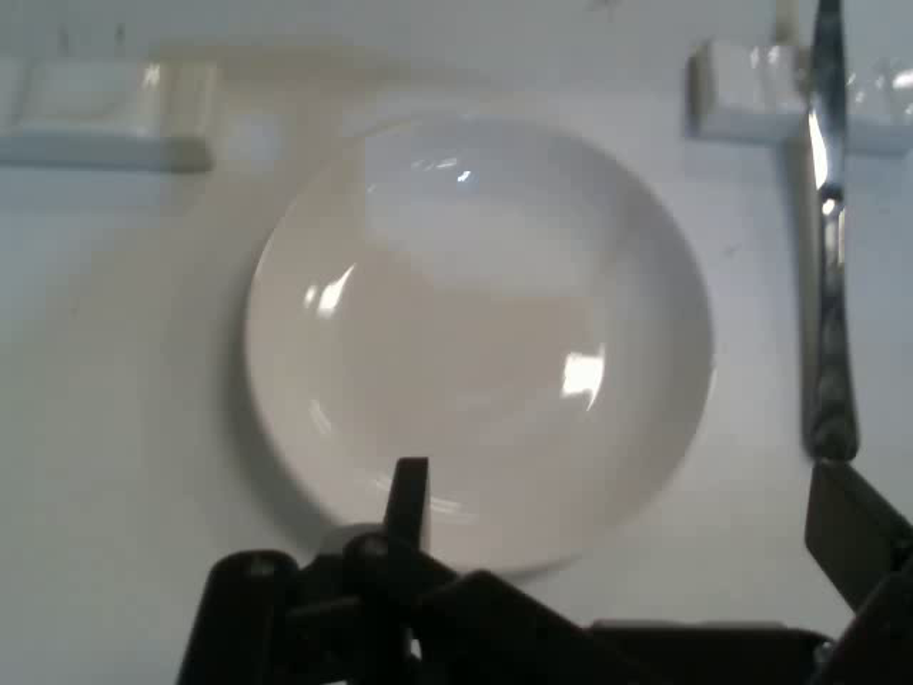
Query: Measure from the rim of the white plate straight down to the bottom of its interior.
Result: 2.0 cm
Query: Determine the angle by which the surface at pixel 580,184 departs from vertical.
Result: 57 deg
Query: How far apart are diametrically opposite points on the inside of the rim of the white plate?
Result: 17.0 cm
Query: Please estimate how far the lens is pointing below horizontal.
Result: 70 deg
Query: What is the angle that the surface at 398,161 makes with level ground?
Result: 42 deg
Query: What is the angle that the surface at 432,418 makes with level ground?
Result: 1 deg
